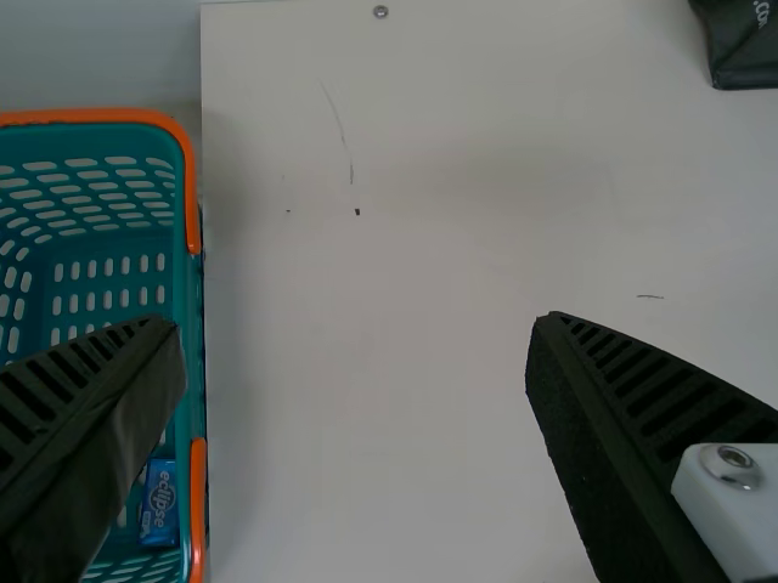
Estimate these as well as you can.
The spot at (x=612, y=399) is twenty-nine centimetres above the table.
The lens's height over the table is thirty-seven centimetres.
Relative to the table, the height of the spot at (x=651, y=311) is zero centimetres.
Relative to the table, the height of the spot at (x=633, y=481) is thirty centimetres.
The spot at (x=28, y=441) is twenty-nine centimetres above the table.
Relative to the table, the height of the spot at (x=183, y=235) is seven centimetres.
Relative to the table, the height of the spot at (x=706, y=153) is zero centimetres.
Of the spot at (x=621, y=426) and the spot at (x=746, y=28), the spot at (x=746, y=28) is lower.
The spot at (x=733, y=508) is thirty-one centimetres above the table.
